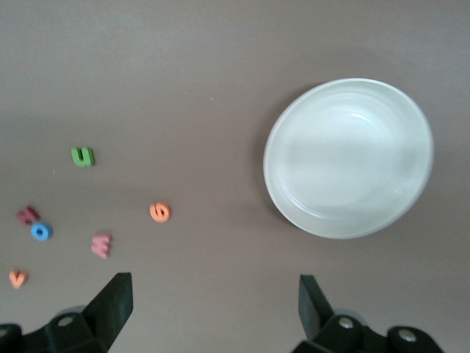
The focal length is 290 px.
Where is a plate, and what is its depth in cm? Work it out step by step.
Location: (348, 161)
Edges: (271, 196), (426, 119)
Size in pixels = sqrt((426 - 271)**2 + (196 - 119)**2) = 173 px
True size ~ 20.0 cm
Distance from the camera = focal length * true size / size in pixels = 290 * 20.0 / 173 = 33.5 cm
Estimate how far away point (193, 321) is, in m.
0.459
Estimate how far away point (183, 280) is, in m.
0.435
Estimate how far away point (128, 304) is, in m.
0.146
